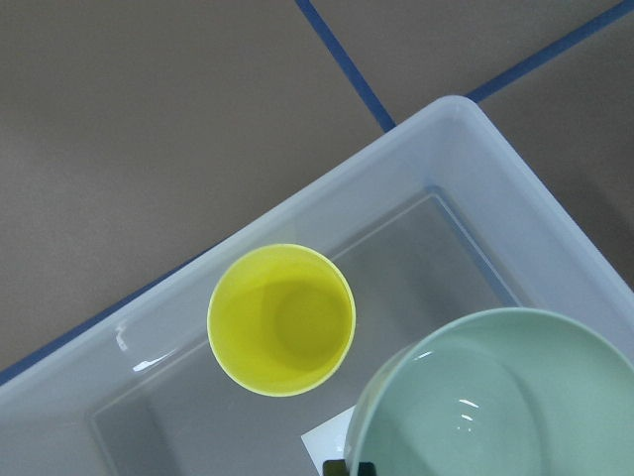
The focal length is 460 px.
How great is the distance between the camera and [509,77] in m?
0.331

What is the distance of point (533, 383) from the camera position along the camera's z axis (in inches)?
8.56

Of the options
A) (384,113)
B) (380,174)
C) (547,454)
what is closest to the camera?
(547,454)

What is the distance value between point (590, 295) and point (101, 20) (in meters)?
0.425

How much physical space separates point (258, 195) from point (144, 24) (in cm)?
19.0

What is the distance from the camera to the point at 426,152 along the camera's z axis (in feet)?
0.884

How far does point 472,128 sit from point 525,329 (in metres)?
0.102

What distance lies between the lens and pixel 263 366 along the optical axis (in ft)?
0.879

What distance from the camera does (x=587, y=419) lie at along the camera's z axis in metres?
0.204

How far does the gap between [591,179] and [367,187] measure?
0.159 m

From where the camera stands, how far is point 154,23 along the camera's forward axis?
0.390 meters

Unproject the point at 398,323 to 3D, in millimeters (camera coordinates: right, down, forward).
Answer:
(53, 54, 302)

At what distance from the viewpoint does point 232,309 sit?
0.853 feet

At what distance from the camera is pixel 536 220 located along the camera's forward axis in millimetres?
231

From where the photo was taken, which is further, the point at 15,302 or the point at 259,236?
the point at 15,302

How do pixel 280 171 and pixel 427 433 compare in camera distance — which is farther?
pixel 280 171

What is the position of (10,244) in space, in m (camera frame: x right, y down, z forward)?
(-0.243, 0.003, 0.363)

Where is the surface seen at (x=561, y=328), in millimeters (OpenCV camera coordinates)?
(103, 37, 195)

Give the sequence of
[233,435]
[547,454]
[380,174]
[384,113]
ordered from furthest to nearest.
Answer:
[384,113], [233,435], [380,174], [547,454]

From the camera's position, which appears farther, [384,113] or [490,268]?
[384,113]

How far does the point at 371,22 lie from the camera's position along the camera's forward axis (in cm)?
35.9

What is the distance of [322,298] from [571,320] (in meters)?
0.154

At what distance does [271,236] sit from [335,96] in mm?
151
